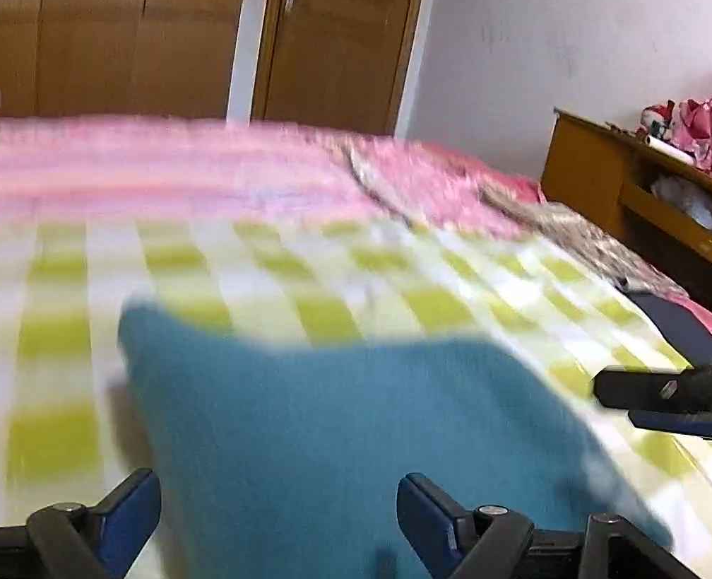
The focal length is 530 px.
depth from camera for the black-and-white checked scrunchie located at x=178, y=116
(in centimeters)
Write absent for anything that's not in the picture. absent
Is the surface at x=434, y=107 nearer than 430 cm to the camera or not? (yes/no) yes
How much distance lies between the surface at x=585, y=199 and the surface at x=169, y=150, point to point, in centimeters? approximately 123.2 cm
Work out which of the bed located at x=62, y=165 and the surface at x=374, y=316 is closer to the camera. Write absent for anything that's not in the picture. the surface at x=374, y=316
